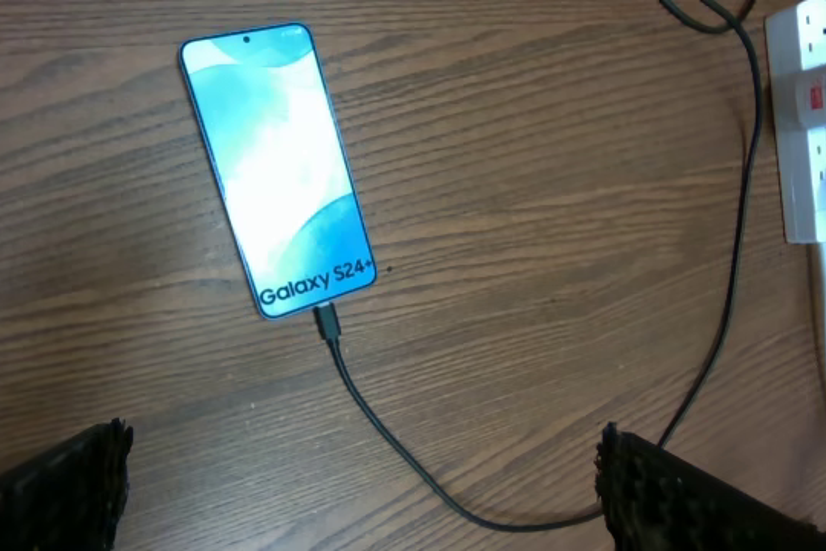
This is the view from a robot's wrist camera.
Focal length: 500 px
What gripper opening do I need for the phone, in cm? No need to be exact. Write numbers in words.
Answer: eight centimetres
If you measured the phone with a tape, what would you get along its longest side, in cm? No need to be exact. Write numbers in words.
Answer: sixteen centimetres
